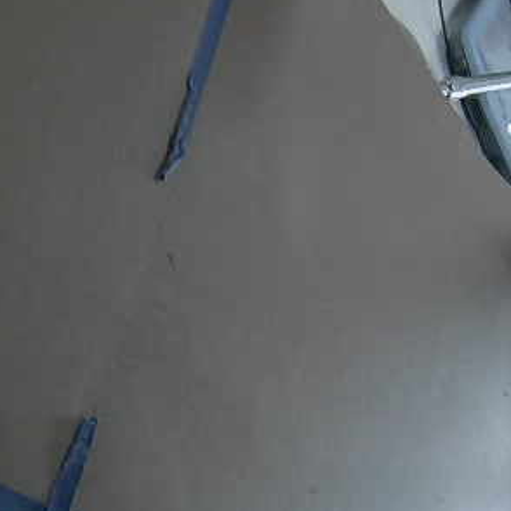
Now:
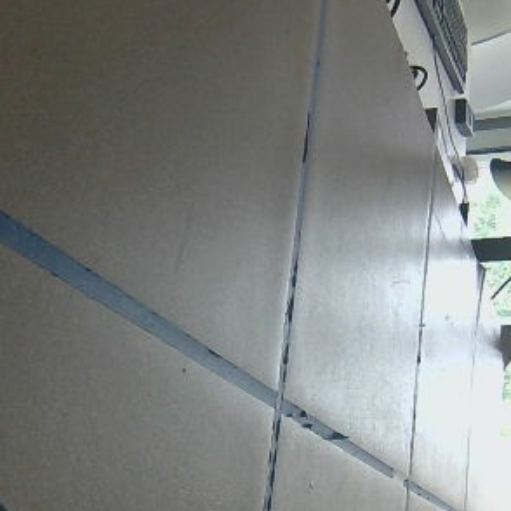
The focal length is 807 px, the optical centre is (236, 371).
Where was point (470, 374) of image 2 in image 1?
out of view
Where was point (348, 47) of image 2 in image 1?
out of view
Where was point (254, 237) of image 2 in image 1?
out of view
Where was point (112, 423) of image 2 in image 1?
out of view
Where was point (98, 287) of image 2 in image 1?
out of view
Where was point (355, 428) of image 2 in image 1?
out of view
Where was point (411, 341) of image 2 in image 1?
out of view
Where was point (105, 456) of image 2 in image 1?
out of view
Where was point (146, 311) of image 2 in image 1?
out of view
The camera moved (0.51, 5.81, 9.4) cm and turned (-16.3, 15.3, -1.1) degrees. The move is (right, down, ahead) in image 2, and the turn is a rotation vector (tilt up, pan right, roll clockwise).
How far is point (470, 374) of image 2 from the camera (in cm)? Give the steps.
In image 1: out of view, so can't triangulate
Depth ≈ 117.5 cm
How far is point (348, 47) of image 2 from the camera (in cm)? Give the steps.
In image 1: out of view, so can't triangulate
Depth ≈ 61.1 cm
